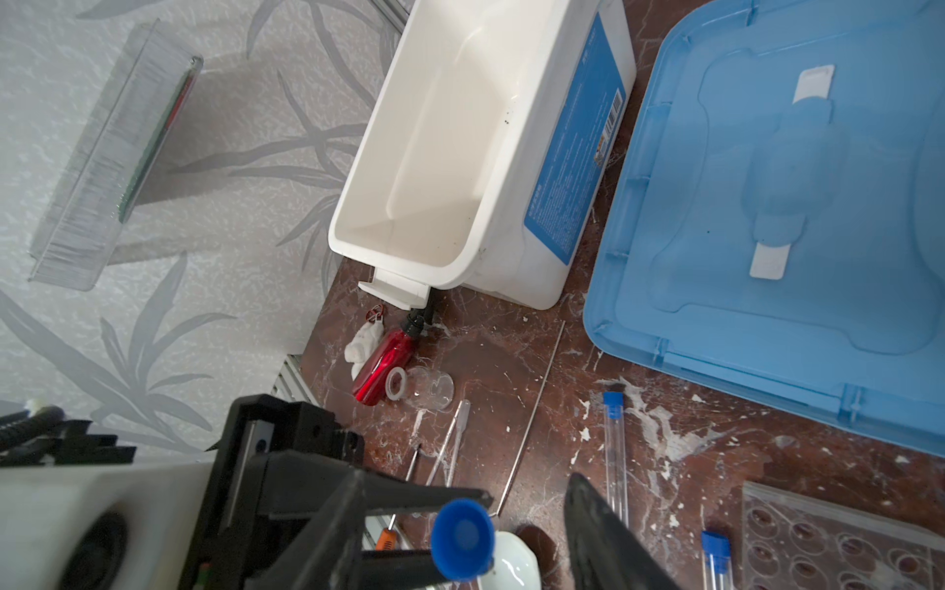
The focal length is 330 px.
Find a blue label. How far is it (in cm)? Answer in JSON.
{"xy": [572, 168], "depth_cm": 30.8}
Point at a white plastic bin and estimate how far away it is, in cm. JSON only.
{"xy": [477, 168], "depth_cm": 47.9}
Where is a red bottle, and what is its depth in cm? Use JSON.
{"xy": [392, 355], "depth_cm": 46.4}
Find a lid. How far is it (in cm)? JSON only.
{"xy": [769, 271], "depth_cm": 24.8}
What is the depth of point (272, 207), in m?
0.670
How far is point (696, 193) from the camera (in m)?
0.295
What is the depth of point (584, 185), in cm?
32.9
